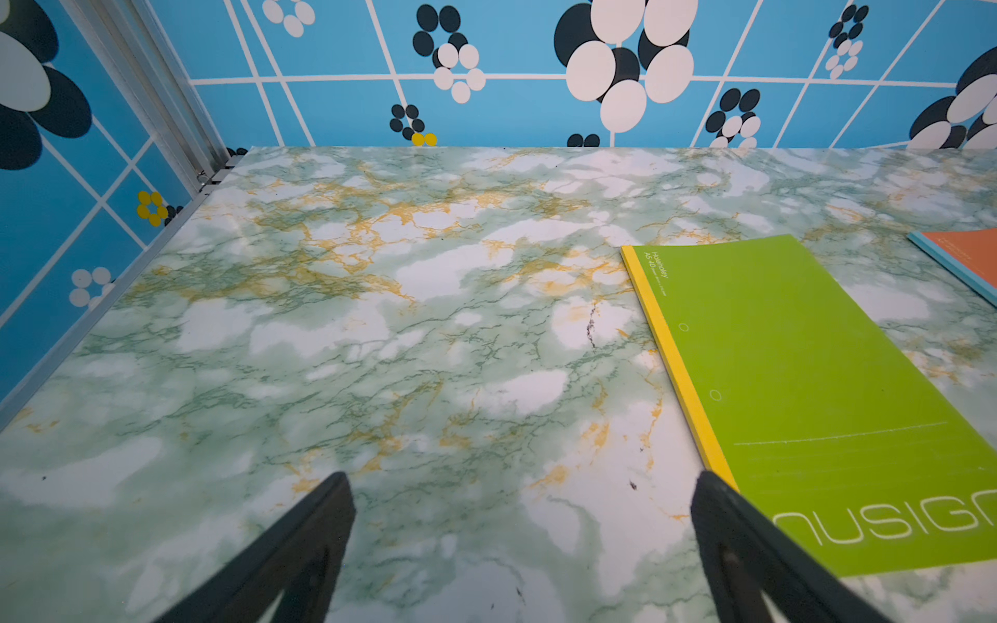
How far off are the gripper fingertips from the lime-green notebook at (x=825, y=427)? [mm]
Answer: Distance is 206 millimeters.
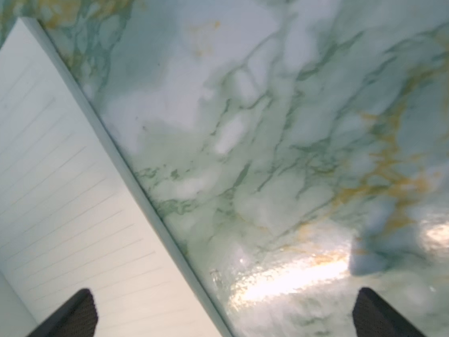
How far off are the gripper fingertips from the lined page at (x=25, y=160)? [mm]
Answer: Distance is 120 millimeters.
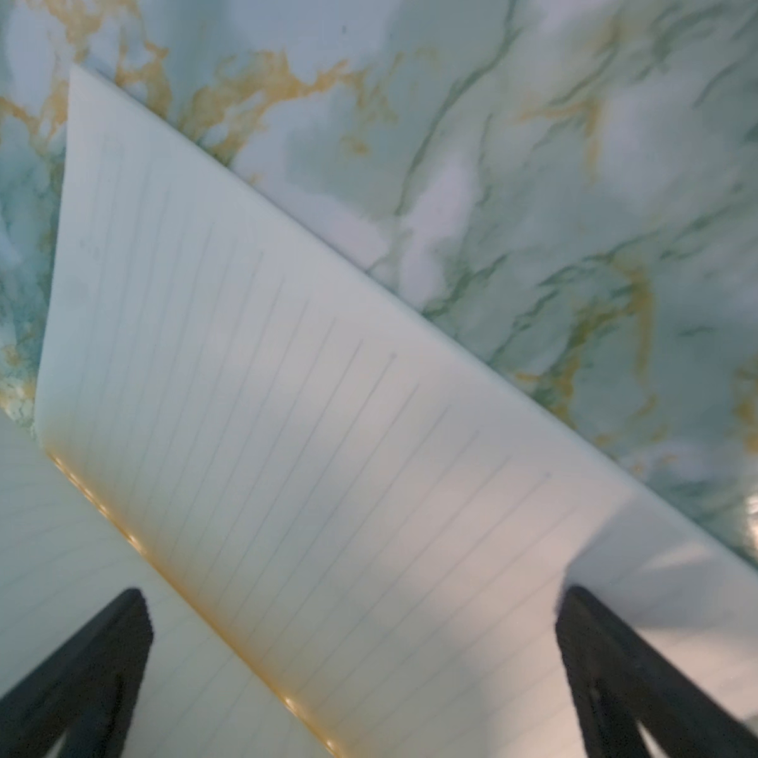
How far off are the gripper fingertips from the lined page at (x=375, y=514)? [mm]
Answer: Distance is 27 millimeters.
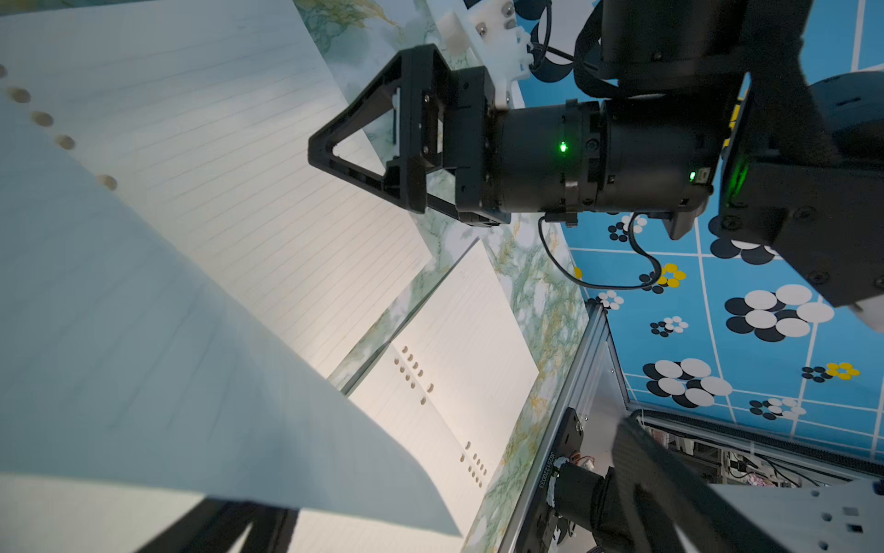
How far off are the gripper fingertips from the notebook at (x=185, y=95)? [mm]
Answer: Distance is 210 millimeters.
